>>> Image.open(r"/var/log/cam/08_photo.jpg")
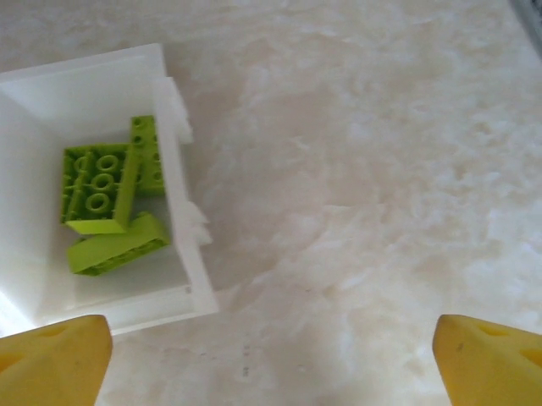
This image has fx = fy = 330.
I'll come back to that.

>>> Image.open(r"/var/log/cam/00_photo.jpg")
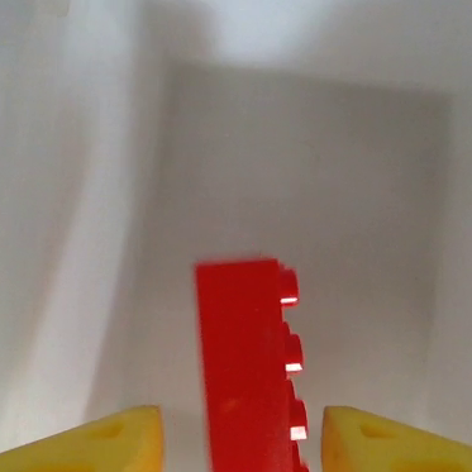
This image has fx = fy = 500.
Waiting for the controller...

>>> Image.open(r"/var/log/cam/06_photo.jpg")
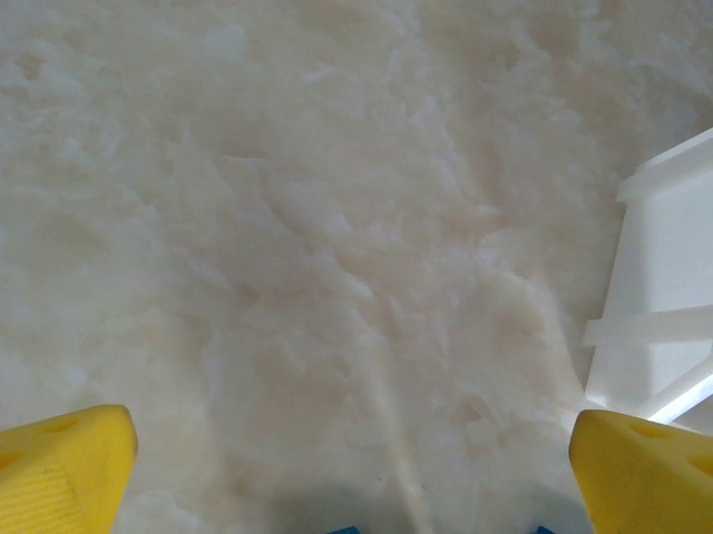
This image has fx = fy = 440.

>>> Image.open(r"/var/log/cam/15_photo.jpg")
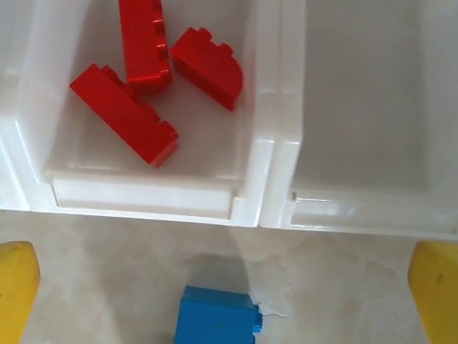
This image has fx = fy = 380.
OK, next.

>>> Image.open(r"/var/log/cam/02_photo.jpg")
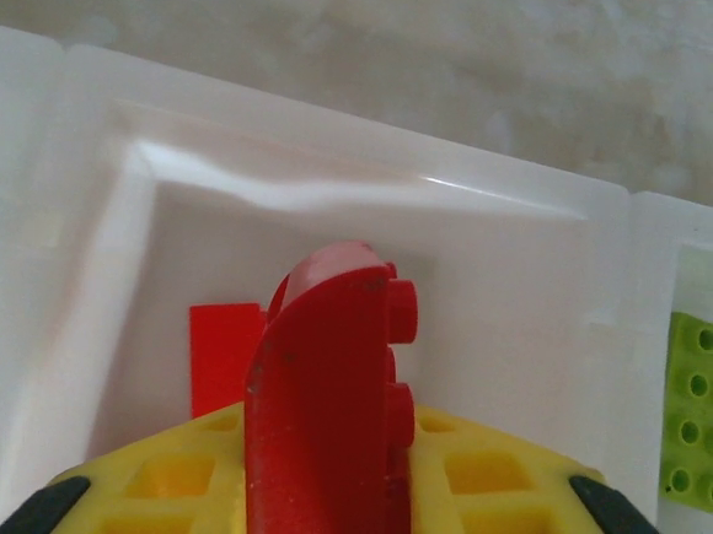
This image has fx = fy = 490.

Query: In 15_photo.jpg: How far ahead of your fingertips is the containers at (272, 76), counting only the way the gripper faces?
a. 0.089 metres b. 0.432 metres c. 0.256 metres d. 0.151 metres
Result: a
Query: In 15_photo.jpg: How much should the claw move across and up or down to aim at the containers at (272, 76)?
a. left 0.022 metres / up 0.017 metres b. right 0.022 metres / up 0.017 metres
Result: b
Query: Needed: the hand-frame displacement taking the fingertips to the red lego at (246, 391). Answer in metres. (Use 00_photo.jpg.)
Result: Right 0.001 metres / up 0.007 metres / forward 0.003 metres.
